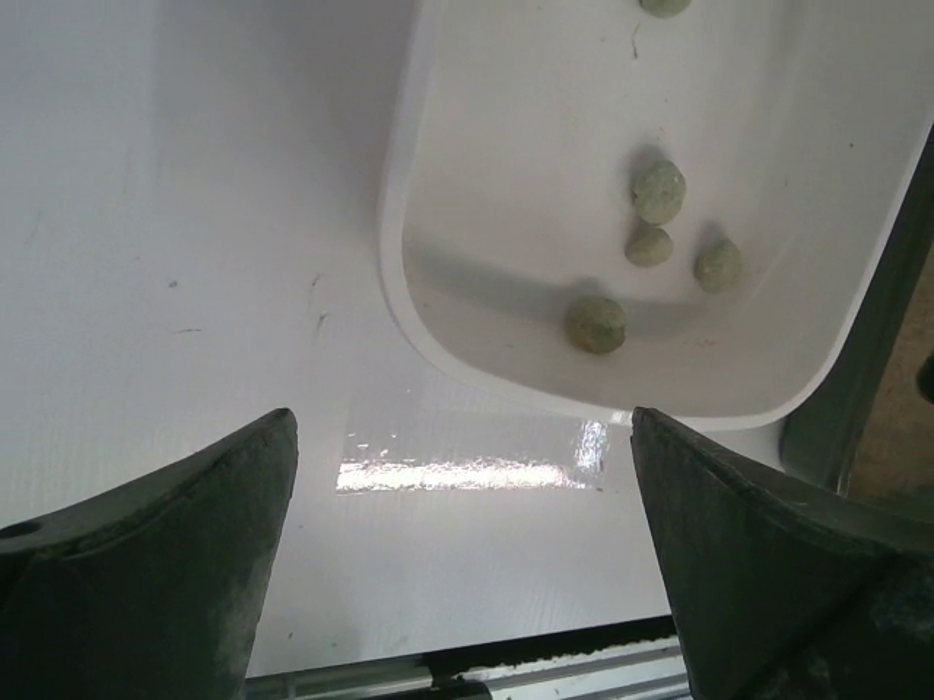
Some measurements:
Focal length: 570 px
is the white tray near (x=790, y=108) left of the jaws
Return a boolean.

false

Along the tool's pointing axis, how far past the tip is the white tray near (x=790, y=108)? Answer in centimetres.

approx. 25.8 centimetres

